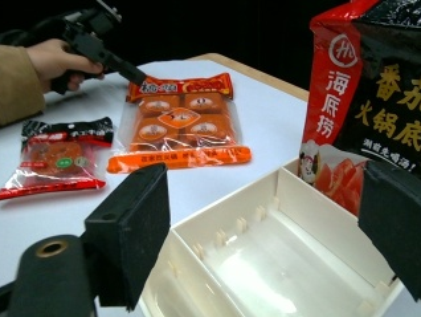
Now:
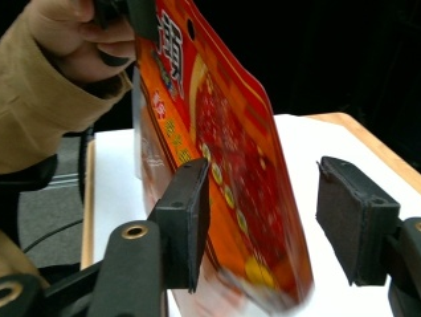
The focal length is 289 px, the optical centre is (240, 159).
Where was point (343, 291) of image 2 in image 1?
[222, 171]
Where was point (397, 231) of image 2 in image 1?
on the gripper
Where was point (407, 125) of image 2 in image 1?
[289, 70]
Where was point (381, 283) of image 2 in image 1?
on the gripper
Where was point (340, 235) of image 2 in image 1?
on the gripper
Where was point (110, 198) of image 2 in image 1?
out of view
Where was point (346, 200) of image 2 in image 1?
on the gripper
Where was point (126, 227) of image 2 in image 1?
on the gripper
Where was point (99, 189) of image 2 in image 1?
out of view
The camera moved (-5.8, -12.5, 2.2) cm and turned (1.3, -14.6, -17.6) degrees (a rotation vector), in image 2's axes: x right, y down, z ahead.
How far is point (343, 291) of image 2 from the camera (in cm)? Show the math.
Match in image 1: (222, 171)
Lens distortion: small
With the camera's turn undone = (222, 171) rotated by (-1.3, 14.6, 17.6) degrees = (291, 183)
Disparity in y = 183 - 291 = -108 px
Pixels from centre = 183 - 159 = 24 px
Depth = (focal length * move down - pixels from centre * move ahead) / disparity = (289 * (-12.5) - 24 * 2.2) / (-108) = (-3612.5 - 52.8) / (-108) = -3665.3 / (-108) = 33.9 cm
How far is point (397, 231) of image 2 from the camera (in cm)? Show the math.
Match in image 1: it moves with the camera, so can't triangulate
Estimated depth ≈ 7.3 cm
